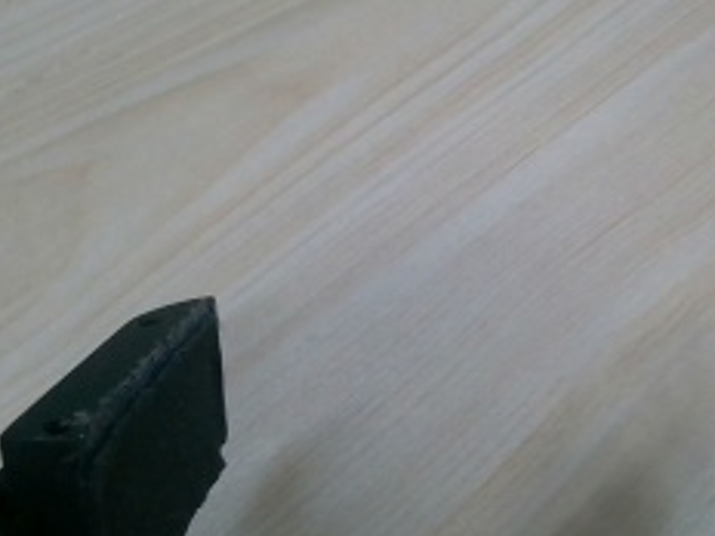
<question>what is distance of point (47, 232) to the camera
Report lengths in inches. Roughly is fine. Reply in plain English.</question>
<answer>Point (47, 232) has a depth from the camera of 6in.</answer>
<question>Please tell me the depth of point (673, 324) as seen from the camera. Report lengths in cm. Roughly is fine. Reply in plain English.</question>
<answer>The camera is separated from point (673, 324) by 13cm.</answer>
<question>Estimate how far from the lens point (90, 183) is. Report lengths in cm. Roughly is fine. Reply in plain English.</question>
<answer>Seen from the camera, point (90, 183) lies at a depth of 16cm.</answer>
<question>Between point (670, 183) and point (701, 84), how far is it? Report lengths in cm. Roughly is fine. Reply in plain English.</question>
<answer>Straight-line distance, point (701, 84) to point (670, 183): 3cm.</answer>
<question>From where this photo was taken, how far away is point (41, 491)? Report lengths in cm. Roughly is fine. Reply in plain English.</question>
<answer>The distance from the camera to point (41, 491) is 7cm.</answer>
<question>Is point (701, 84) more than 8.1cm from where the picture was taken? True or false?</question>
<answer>true</answer>
